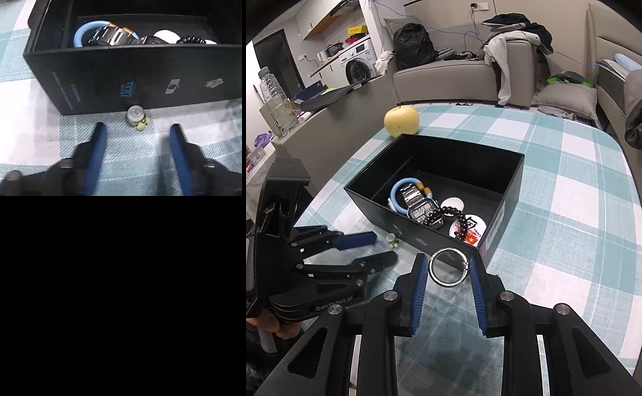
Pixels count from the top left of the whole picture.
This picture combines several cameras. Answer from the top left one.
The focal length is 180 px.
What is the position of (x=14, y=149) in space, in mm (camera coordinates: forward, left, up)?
(122, 84, -42)

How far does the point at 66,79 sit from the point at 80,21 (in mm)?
116

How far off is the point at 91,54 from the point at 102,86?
2.8 cm

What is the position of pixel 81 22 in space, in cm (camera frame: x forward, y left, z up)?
(18.1, 4.3, 8.0)

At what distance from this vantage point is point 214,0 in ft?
0.554

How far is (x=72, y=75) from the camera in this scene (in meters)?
0.089

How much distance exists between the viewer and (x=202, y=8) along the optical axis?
183 millimetres

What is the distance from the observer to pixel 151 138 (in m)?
0.131

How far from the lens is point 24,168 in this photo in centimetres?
11.6

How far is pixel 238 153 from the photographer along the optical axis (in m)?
0.124

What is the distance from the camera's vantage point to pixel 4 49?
0.546 ft

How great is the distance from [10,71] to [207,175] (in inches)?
7.05

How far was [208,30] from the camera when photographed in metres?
0.185

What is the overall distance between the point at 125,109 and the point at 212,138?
0.074m

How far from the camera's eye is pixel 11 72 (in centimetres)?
15.4

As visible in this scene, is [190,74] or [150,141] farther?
[150,141]

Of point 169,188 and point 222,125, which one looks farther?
point 222,125

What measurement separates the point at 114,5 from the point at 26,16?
0.114 metres

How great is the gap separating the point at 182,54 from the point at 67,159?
7.8cm

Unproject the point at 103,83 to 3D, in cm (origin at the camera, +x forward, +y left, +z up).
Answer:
(10.0, 1.0, 0.8)
